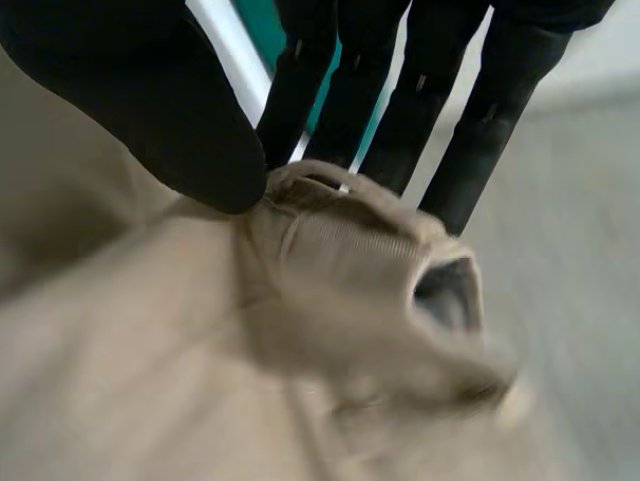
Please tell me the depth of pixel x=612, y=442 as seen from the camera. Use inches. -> Measured from the camera, pixel x=612, y=442 is 20.1 in away.
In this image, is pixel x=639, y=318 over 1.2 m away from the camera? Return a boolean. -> False
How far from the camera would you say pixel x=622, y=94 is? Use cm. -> The z-distance from the camera to pixel x=622, y=94 is 76.2 cm.
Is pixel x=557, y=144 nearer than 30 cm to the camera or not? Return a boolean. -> False
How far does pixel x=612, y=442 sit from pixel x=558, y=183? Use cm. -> Between pixel x=558, y=183 and pixel x=612, y=442, the distance is 40.0 cm.
